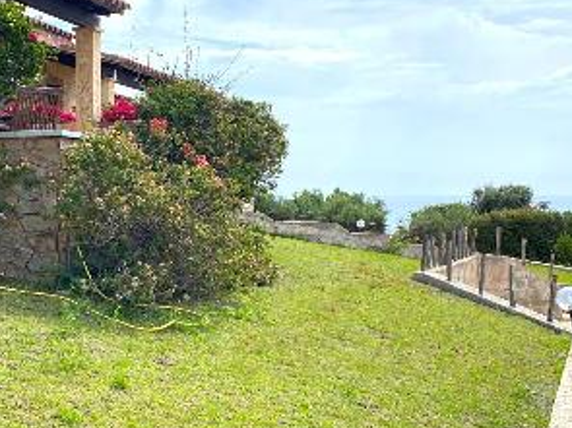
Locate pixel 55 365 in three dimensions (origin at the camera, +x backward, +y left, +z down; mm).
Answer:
(-6149, 1479, 976)

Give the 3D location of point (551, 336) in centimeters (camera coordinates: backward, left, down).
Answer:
(-1277, -328, 151)

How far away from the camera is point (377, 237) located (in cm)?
2279

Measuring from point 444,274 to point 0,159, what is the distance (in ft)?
30.6

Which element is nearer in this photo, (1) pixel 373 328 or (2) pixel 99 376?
(2) pixel 99 376

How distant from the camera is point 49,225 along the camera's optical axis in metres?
9.14

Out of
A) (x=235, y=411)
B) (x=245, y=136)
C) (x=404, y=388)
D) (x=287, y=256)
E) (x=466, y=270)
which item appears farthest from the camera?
(x=466, y=270)

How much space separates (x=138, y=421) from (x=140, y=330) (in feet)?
7.94

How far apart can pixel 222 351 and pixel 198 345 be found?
7.7 inches

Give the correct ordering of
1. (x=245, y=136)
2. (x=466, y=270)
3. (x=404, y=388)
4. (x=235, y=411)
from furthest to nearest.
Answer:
(x=466, y=270) > (x=245, y=136) > (x=404, y=388) > (x=235, y=411)

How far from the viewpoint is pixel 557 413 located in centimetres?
777

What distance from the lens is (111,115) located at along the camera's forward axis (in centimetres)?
1276

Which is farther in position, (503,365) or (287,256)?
(287,256)

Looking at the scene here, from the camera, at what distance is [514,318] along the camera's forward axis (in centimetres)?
1382

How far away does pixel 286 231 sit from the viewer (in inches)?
855

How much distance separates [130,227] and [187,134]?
307 cm

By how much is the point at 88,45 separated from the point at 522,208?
1761cm

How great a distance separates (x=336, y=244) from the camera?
21886 millimetres

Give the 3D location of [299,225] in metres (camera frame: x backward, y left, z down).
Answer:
(-22.18, -0.29, 0.26)

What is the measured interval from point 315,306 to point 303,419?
4.51 m

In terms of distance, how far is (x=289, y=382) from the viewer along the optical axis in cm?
710

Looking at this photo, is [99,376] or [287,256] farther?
[287,256]

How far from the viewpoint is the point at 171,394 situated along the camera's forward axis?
20.0 feet
